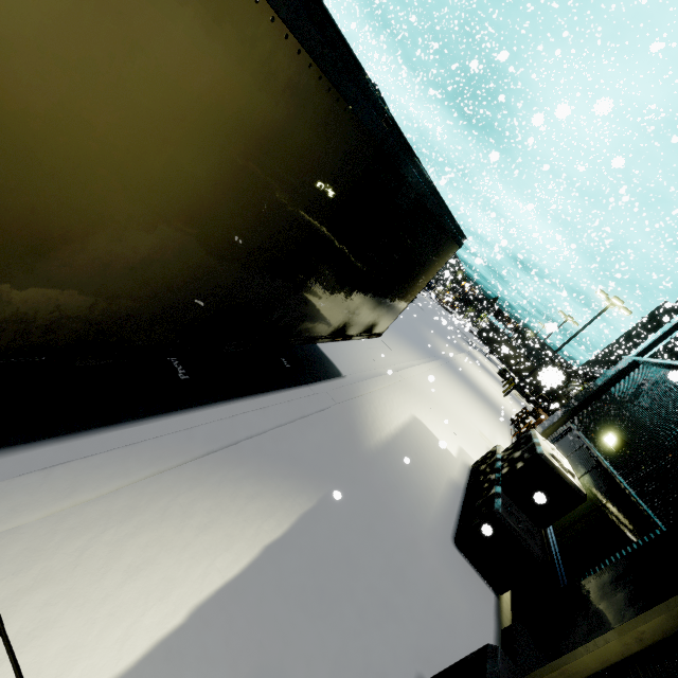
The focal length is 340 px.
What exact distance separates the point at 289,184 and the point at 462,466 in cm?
824

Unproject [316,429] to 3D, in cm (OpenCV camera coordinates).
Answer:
(-37, 145, 545)

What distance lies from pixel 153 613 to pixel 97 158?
114 inches

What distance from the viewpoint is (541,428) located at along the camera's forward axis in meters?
10.9

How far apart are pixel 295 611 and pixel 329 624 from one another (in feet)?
1.30

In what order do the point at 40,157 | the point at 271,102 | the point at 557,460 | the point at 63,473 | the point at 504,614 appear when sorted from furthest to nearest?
the point at 557,460
the point at 504,614
the point at 63,473
the point at 271,102
the point at 40,157

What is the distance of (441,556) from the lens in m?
5.11

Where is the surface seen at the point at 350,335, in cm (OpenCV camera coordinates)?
(21, -7, 646)

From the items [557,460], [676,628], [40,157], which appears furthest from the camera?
[557,460]

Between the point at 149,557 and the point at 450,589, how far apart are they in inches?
160

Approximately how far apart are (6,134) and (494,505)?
6763 mm

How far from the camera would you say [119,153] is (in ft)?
5.74

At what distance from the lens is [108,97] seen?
1562 mm

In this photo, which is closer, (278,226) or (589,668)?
(278,226)

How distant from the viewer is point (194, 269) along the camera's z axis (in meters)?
2.66

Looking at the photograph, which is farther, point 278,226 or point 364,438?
point 364,438

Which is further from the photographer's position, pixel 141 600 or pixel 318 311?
pixel 318 311

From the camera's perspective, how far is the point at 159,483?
10.1 ft

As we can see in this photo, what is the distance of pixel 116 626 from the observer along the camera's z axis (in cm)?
219

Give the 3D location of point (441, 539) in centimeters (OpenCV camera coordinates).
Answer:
(165, 323, 546)

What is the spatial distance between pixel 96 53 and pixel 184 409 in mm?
3573

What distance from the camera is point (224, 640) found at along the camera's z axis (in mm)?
2514

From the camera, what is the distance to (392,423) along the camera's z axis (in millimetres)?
7750
